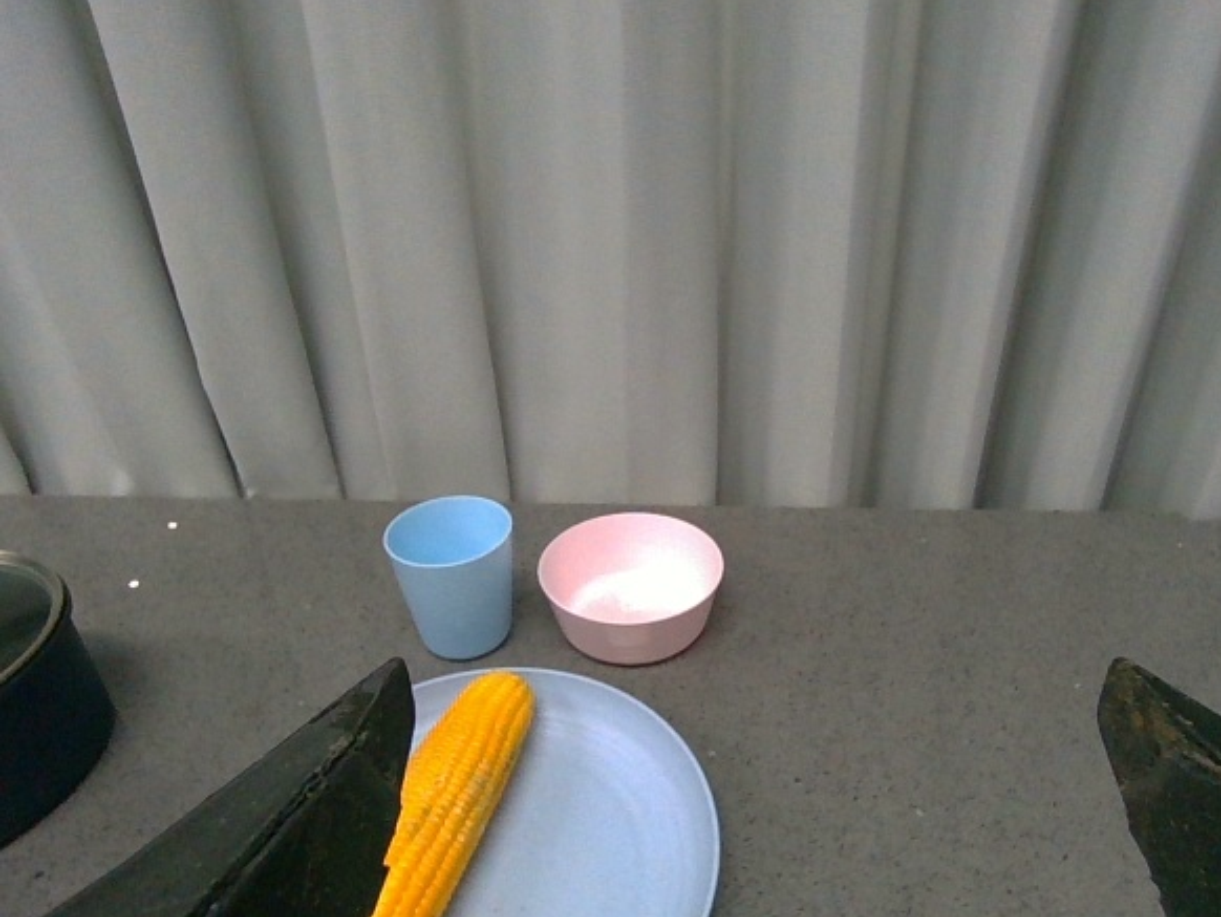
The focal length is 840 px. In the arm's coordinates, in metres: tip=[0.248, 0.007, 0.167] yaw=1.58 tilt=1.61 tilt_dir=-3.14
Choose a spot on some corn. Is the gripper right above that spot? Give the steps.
Corn: at (447, 815)
Going straight down, the gripper lands: below the picture
Gap right in the picture ≈ -0.116 m
Gap up in the picture ≈ 0.186 m
Picture right, in the arm's axes = (cos(yaw), sin(yaw)) = (cos(1.58), sin(1.58)) = (-0.009, 1.000)
Picture up, in the arm's axes = (-sin(yaw), cos(yaw)) = (-1.000, -0.009)
Move = gap right × picture right + gap up × picture up = -0.116 × (-0.009, 1.000) + 0.186 × (-1.000, -0.009) = (-0.185, -0.118) m
Target = tip + move = (0.248, 0.007) + (-0.185, -0.118) = (0.063, -0.111) m
Length of the move = √((-0.185)² + (-0.118)²) = 0.219 m
Lined up (within 0.02 m)? 0.219 ≥ 0.02, so no
